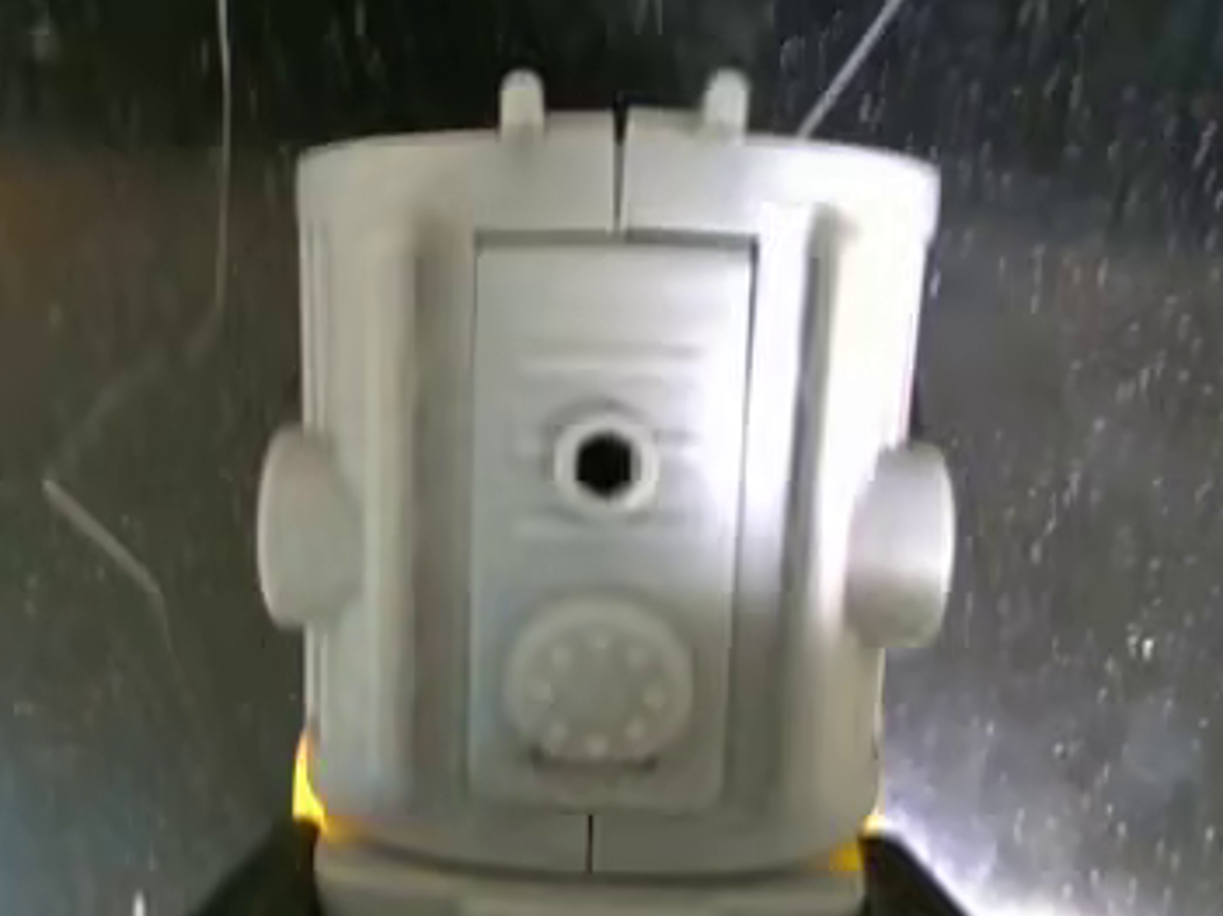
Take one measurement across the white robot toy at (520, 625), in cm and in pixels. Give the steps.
Physical span ≈ 4.7 cm
Endpoints: (280, 625), (939, 625)
Apparent span = 939 - 280 = 659 px
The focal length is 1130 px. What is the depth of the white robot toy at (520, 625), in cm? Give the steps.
Depth = focal length · physical span / apparent span = 1130 · 4.7 / 659 = 8.1 cm
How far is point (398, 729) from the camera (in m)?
0.081
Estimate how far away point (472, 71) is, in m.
0.147
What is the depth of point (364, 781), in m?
0.083
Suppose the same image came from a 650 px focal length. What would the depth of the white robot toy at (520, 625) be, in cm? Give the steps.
Depth = focal length · physical span / apparent span = 650 · 4.7 / 659 = 4.6 cm
